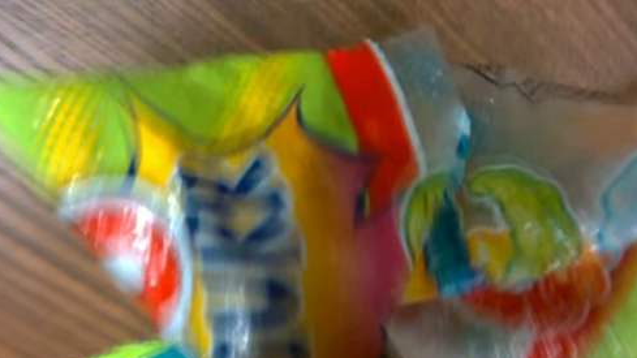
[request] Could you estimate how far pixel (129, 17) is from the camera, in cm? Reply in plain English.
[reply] Relative to the camera, pixel (129, 17) sits at a depth of 10.8 centimeters.
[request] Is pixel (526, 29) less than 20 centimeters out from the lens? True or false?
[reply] true
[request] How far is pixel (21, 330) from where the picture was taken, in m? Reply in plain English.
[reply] Pixel (21, 330) has a depth from the camera of 0.141 meters.
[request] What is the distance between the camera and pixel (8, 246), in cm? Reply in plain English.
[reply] The estimated depth of pixel (8, 246) from the camera is 12.9 centimeters.
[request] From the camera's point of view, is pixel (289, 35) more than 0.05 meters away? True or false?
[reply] true
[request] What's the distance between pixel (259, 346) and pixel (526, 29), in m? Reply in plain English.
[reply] Measured in 3D, the distance from pixel (259, 346) to pixel (526, 29) is 0.108 meters.
